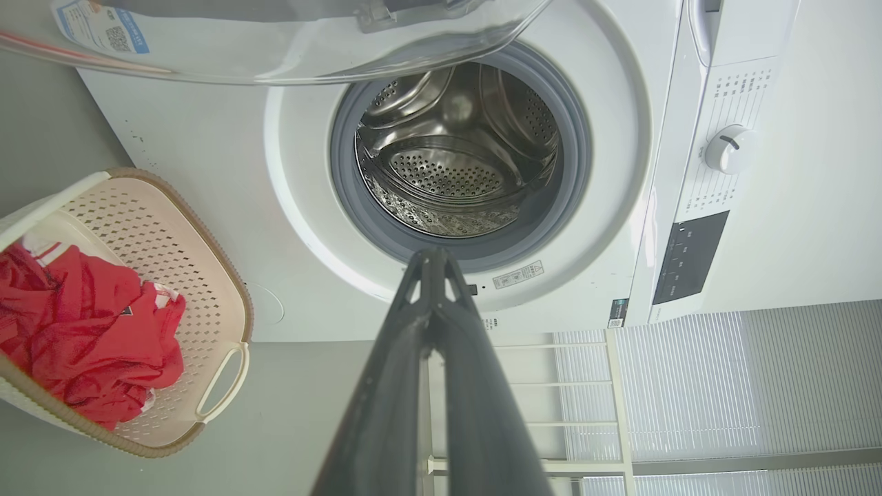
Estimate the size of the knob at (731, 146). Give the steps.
Real size ≈ 5.9 cm
Opposite edges: (721, 172), (740, 124)
Size in the image = √((740 − 721)² + (172 − 124)²) = 52 px
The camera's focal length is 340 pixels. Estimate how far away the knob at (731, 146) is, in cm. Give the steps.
Distance = focal length × real size / size in the image = 340 × 5.9 / 52 = 38.6 cm
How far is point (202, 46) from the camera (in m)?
0.39
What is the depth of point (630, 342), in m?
1.57
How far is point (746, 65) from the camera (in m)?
0.36
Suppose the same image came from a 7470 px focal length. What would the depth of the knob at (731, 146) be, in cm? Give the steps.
Distance = focal length × real size / size in the image = 7470 × 5.9 / 52 = 847.6 cm
